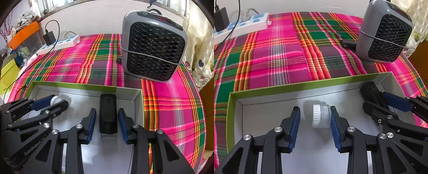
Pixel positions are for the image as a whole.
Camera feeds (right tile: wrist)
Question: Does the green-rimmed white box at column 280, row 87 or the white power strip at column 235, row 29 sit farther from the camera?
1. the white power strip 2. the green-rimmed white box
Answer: 1

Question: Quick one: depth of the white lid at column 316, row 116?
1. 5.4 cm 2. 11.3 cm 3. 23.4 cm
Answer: 2

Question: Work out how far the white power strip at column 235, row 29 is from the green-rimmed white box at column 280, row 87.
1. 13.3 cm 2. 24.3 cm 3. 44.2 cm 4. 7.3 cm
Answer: 2

